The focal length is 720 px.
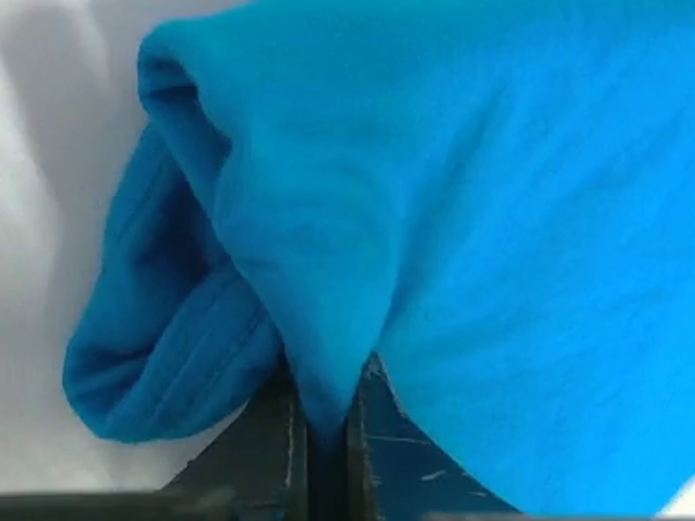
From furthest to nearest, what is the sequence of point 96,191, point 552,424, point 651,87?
point 552,424 > point 651,87 > point 96,191

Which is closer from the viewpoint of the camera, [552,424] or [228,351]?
[228,351]

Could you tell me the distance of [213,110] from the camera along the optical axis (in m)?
0.106

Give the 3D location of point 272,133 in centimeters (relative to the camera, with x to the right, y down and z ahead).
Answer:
(-1.1, -1.9, 10.8)

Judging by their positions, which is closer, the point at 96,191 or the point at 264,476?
the point at 264,476

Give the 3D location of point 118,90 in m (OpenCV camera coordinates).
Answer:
(-0.034, -0.025, 0.107)

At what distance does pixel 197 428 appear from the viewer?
0.392ft

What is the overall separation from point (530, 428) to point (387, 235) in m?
0.084

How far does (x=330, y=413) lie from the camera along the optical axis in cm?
10.6

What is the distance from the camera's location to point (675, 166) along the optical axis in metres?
0.182

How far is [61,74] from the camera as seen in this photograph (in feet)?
0.329

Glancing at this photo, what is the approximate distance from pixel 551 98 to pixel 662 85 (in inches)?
1.48

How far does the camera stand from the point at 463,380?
0.528 ft

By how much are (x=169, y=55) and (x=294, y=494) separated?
0.212 ft

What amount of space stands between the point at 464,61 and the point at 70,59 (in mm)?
66

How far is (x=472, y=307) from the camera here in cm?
15.5

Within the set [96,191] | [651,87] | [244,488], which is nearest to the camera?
[244,488]

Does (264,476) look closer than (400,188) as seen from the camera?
Yes

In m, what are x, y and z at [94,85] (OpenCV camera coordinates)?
(-0.037, -0.026, 0.104)

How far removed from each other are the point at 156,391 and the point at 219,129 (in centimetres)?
4.4

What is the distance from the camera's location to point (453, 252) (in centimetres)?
14.5

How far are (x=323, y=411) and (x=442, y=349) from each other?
0.054 m

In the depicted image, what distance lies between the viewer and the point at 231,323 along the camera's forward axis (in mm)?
116
